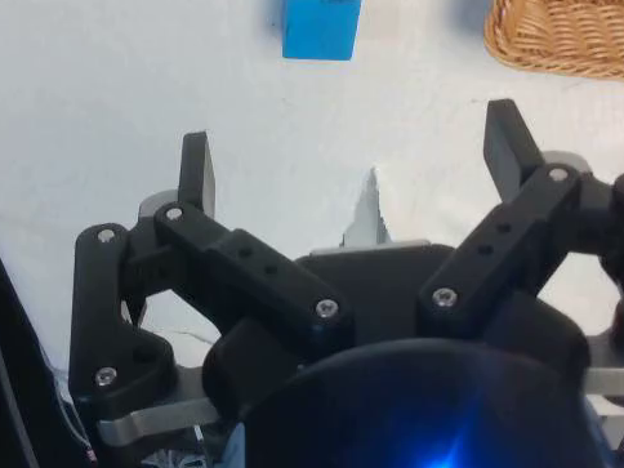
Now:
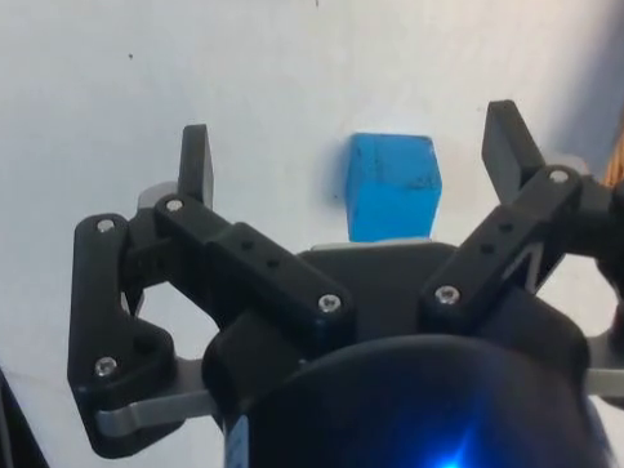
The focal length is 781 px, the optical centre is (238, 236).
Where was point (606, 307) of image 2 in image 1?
hidden
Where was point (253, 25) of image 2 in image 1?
out of view
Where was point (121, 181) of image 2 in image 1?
[79, 9]
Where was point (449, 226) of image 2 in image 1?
[376, 54]
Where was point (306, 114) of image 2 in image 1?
out of view
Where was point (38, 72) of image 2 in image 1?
out of view
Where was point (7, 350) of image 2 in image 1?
out of view
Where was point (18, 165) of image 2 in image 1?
out of view
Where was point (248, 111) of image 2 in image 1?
out of view
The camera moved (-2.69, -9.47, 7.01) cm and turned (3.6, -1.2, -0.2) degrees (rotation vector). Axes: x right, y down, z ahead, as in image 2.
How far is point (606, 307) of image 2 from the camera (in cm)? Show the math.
Same point in image 1: hidden, so can't triangulate
Estimated depth ≈ 60.4 cm
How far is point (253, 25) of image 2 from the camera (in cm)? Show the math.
Same point in image 1: out of view, so can't triangulate
Estimated depth ≈ 45.1 cm
